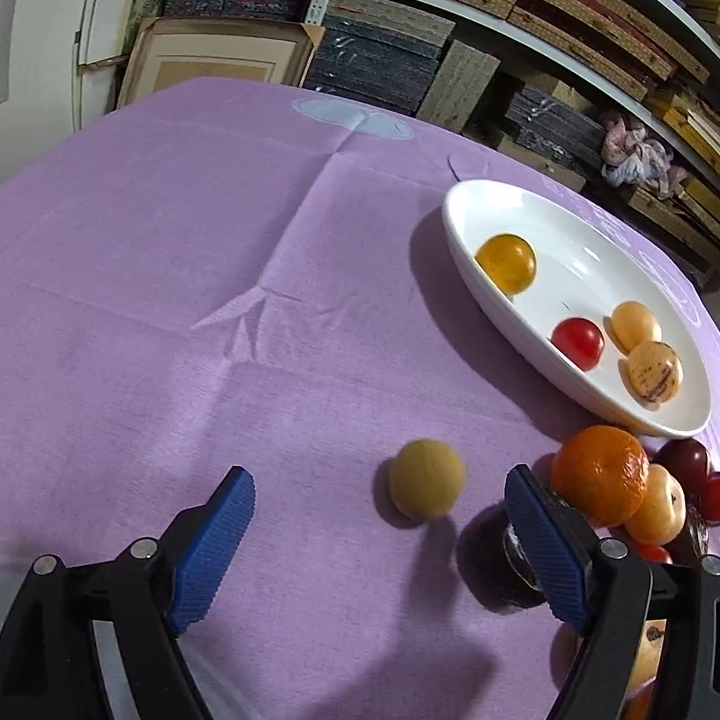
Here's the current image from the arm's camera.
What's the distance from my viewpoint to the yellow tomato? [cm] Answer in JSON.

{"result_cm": 20.6}

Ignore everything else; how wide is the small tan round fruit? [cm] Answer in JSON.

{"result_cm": 2.8}

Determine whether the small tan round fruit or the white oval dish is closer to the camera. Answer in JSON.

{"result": "small tan round fruit"}

